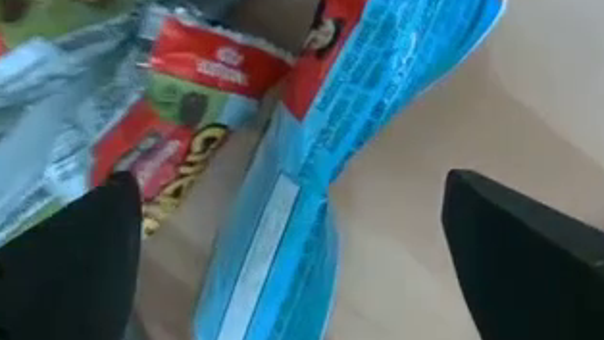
Q1. Does the point at (251, 66) lie beyond 74 millimetres of the camera?
A1. yes

Q2. Give the depth of the point at (562, 239) relative to the camera. In millimetres, please. No need to be exact.
A2. The point at (562, 239) sits 84 millimetres from the camera.

Q3. Depth reading at the point at (299, 187) in millimetres? No need to be exact.
A3. The point at (299, 187) has a depth from the camera of 119 millimetres.

Q4. Given the point at (135, 116) and the point at (422, 323), return the one closer to the camera.
A4. Out of the point at (135, 116) and the point at (422, 323), closest to the camera is the point at (135, 116).

Q5. In three-dimensional space, how far apart are the point at (578, 100) and the point at (24, 83) in millimetres? No need to be exact.
A5. The vector from the point at (578, 100) to the point at (24, 83) has a length of 120 millimetres.

Q6. What depth does the camera see the point at (24, 83) at in millimetres? No need to be exact.
A6. The point at (24, 83) is at a depth of 133 millimetres.

Q7. If I'm looking through this camera, how far away is the point at (578, 100) in millimetres? No need to be exact.
A7. The z-distance from the camera to the point at (578, 100) is 137 millimetres.

